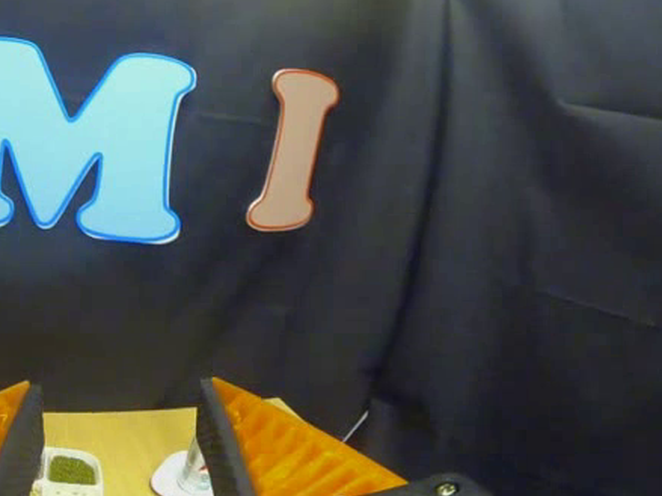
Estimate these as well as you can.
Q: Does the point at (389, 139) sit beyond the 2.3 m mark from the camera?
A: no
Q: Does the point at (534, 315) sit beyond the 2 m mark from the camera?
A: no
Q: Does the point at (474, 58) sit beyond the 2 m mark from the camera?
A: no
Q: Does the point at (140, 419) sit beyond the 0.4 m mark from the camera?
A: yes
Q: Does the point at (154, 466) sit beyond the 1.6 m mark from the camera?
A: no
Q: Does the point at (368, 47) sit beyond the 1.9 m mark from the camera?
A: no
